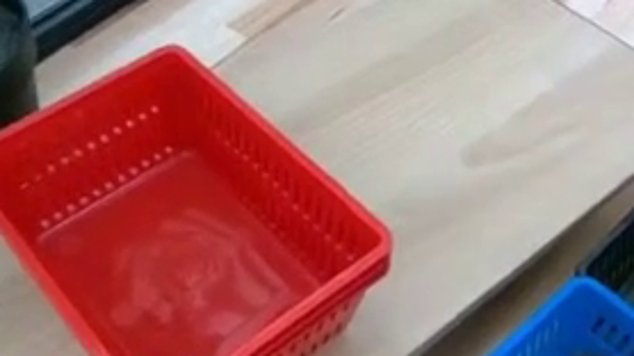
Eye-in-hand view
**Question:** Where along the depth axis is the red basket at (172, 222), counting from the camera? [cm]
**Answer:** 35.7

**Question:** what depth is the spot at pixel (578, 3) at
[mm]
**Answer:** 570

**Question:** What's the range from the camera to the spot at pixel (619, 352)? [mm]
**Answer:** 343

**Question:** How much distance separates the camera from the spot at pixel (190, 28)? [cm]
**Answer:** 54.8

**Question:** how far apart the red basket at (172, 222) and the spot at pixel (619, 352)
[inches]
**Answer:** 8.8

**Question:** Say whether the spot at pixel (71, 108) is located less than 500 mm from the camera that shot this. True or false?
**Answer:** True.

